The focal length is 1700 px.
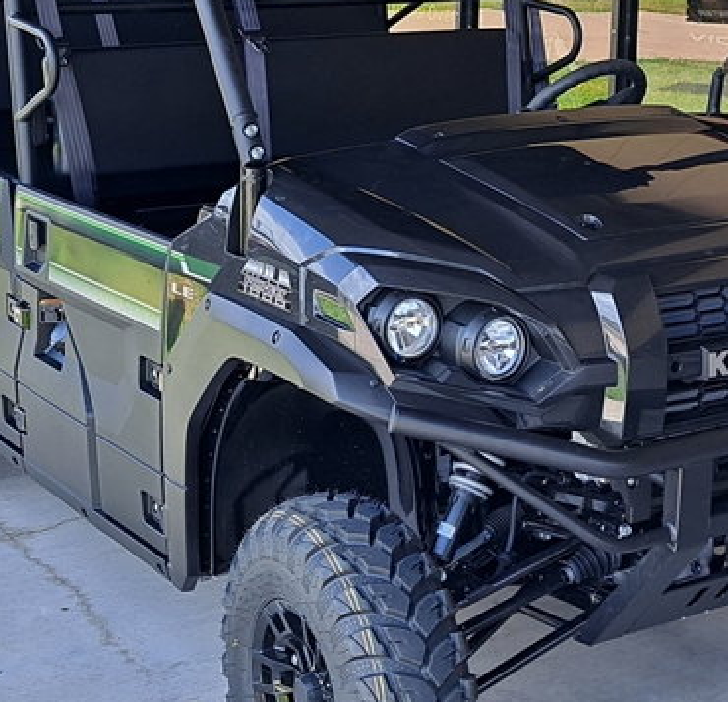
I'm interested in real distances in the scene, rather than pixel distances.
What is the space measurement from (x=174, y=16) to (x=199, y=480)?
5.03ft

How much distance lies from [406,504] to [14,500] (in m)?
2.00

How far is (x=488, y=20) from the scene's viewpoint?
6.83 m

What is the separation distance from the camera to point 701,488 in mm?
2689

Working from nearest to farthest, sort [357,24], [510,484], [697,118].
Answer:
[510,484], [697,118], [357,24]

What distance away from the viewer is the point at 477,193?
2.91 meters

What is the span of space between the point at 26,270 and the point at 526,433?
1503 millimetres

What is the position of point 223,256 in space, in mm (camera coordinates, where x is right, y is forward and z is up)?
(-249, 3018, 167)

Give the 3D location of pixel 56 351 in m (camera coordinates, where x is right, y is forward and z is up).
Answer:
(-0.67, 3.75, 0.00)

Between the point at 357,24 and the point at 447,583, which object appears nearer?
the point at 447,583

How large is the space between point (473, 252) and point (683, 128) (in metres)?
0.83

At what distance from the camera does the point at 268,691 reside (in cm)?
304

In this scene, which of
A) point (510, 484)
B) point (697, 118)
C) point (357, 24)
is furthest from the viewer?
point (357, 24)

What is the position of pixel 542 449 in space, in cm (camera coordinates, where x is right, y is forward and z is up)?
(27, 257, -15)

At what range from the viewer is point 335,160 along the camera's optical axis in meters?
3.05

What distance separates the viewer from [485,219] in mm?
2822

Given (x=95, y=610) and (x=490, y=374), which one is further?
(x=95, y=610)

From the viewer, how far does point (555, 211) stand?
2842 mm

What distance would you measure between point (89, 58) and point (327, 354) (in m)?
1.24

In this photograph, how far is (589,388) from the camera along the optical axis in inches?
104

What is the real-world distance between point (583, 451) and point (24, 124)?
5.47ft

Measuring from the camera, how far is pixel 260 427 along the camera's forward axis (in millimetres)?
3285

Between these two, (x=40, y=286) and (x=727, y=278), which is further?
(x=40, y=286)
